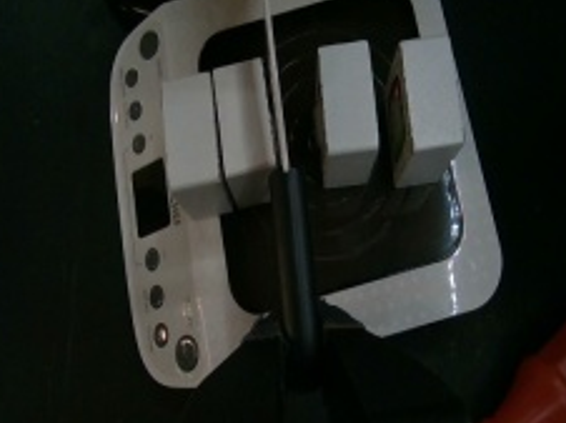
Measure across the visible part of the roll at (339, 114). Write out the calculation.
Real span ≈ 2.3 cm
Edge pixels: (319, 117), (374, 111)
Span in pixels = √((374 - 319)² + (117 - 111)²) = 55 px
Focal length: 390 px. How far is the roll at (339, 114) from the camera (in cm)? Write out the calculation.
Depth = focal length × real span / span in pixels = 390 × 2.3 / 55 = 16.3 cm
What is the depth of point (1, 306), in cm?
23.2
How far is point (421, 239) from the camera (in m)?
0.194
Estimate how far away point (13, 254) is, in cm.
23.8
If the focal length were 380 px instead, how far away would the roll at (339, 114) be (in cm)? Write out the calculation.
Depth = focal length × real span / span in pixels = 380 × 2.3 / 55 = 15.9 cm
